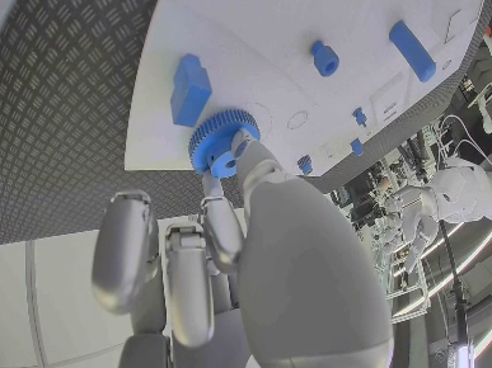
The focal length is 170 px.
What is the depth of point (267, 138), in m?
0.174
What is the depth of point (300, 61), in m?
0.092
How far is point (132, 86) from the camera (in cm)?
7.3
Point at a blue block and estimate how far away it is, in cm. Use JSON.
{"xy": [191, 90], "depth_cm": 6.4}
